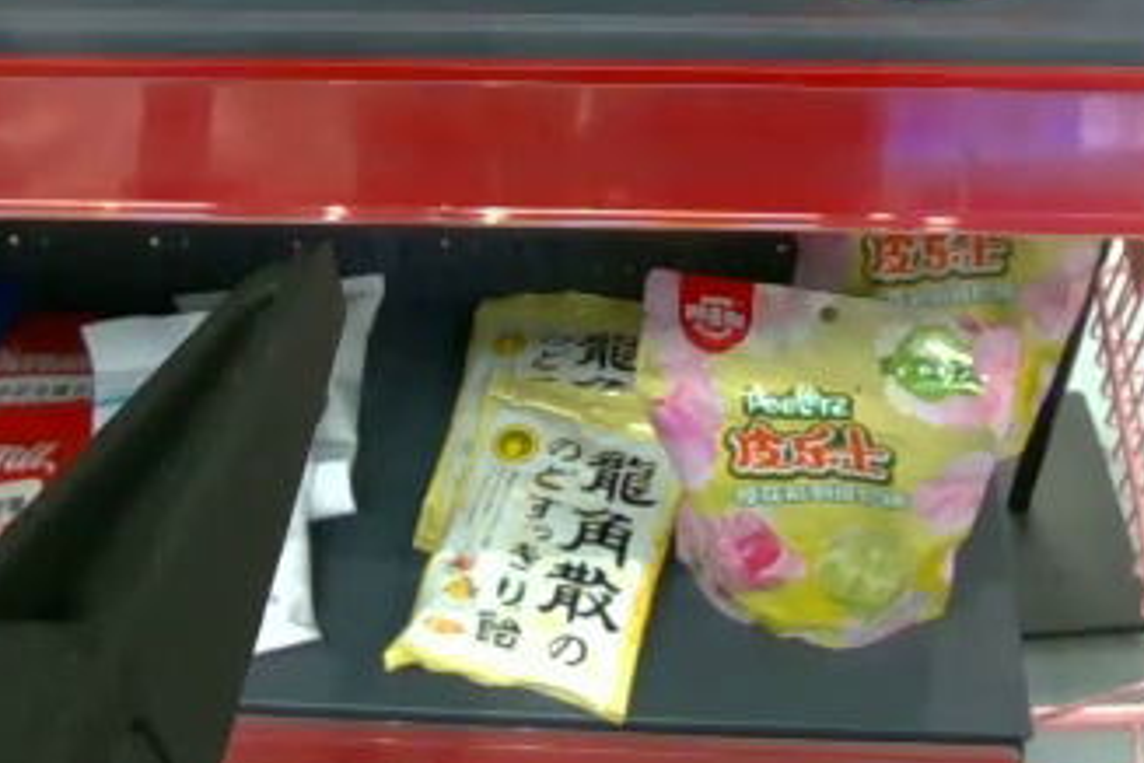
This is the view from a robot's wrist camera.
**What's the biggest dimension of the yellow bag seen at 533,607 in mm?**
180

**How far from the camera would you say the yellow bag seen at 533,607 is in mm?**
620

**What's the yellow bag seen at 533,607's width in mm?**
124

